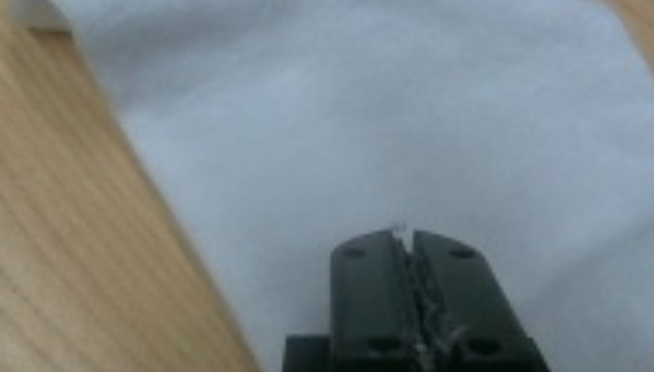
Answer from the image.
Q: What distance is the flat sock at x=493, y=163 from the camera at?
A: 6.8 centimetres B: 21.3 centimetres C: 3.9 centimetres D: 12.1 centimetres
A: D: 12.1 centimetres
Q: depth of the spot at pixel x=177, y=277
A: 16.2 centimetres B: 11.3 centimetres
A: B: 11.3 centimetres
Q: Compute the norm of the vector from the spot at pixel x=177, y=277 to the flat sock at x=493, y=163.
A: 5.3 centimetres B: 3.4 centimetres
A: A: 5.3 centimetres
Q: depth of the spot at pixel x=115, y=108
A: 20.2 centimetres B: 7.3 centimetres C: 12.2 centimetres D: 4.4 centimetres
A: C: 12.2 centimetres
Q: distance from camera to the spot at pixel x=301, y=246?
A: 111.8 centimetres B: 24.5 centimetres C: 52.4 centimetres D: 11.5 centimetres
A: D: 11.5 centimetres
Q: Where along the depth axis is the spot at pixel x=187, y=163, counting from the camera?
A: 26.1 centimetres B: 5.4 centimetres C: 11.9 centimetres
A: C: 11.9 centimetres
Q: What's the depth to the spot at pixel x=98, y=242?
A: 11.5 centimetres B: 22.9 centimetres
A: A: 11.5 centimetres
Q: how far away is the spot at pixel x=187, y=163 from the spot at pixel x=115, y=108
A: 1.5 centimetres.
